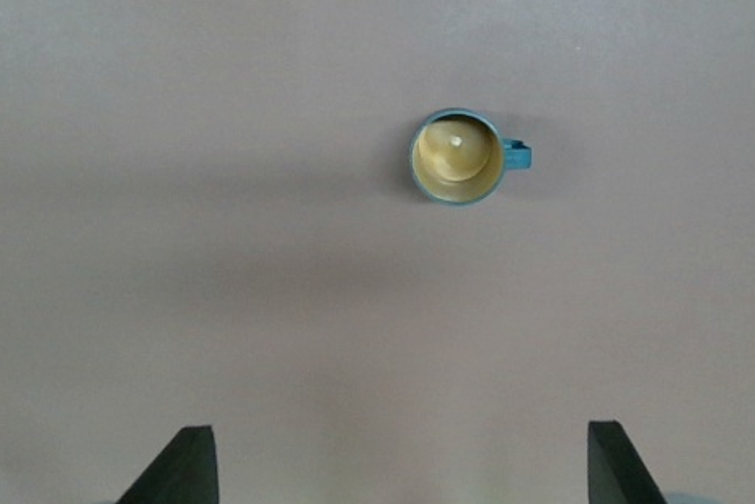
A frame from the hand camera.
**how far is the handle at (517, 154) in front of gripper along the direction its pointing
In cm, please. Just the number.**
43.1

**Up or down from the gripper's aim in the wrist cam: how far to the handle at (517, 154) (cm)?**
5.7 up

**For alignment with the handle at (517, 154), would you move the gripper left or right?**
right

